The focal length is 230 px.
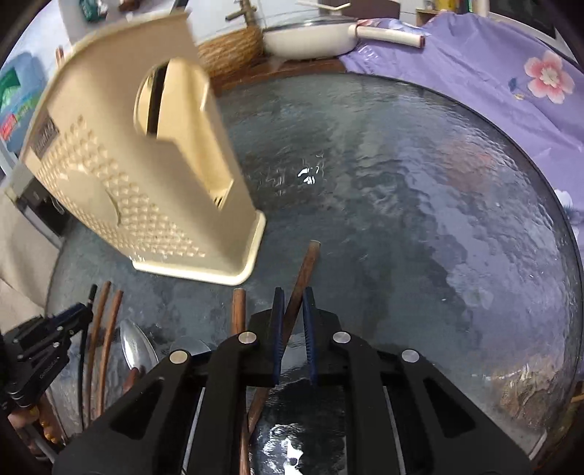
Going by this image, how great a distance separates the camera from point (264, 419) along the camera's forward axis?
97mm

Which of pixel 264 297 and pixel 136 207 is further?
pixel 264 297

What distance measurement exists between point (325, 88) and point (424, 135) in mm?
219

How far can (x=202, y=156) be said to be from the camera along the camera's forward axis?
0.113 metres

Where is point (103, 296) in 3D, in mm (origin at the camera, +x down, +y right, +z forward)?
(62, -193, 163)

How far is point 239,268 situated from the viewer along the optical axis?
147mm

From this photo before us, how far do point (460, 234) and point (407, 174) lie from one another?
7.4 cm

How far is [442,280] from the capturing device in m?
0.121

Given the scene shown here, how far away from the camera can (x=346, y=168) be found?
0.198 metres

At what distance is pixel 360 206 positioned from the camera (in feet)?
0.555

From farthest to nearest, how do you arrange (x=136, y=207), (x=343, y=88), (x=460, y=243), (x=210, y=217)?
(x=343, y=88)
(x=460, y=243)
(x=210, y=217)
(x=136, y=207)

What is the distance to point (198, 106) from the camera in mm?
92

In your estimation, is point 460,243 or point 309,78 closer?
point 460,243

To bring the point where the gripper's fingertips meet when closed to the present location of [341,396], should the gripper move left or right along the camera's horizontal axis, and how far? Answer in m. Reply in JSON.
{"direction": "right", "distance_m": 0.026}

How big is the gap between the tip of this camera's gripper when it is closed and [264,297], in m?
0.024

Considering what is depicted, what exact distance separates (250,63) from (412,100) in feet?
1.747

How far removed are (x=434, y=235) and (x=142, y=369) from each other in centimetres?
22.9

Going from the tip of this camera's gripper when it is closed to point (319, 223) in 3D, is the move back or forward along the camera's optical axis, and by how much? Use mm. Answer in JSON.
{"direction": "forward", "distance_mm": 39}

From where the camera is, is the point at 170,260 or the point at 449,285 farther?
the point at 170,260

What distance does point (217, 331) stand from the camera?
0.441 ft

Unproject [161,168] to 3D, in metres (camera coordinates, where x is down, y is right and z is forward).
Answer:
(-0.026, -0.050, 0.073)

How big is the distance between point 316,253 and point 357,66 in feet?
1.823

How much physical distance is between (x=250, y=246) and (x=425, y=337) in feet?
0.428

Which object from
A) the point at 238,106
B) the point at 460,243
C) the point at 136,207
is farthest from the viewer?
the point at 238,106

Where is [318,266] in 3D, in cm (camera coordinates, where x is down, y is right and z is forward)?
(2.0, 1.8, 14.7)

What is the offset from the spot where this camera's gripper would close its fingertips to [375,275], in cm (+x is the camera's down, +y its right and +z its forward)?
(-1.1, 5.3, 0.6)

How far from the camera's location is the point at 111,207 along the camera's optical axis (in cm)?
8.9
